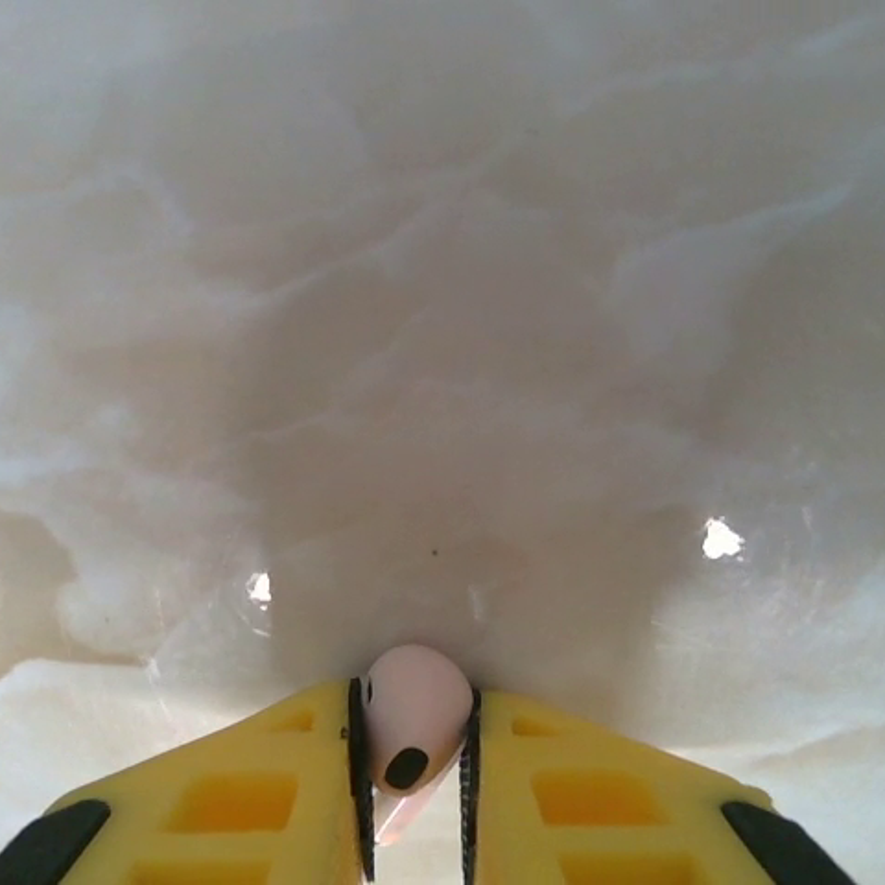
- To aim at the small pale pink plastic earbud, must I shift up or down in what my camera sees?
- up
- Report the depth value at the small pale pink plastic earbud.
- 3.3 in
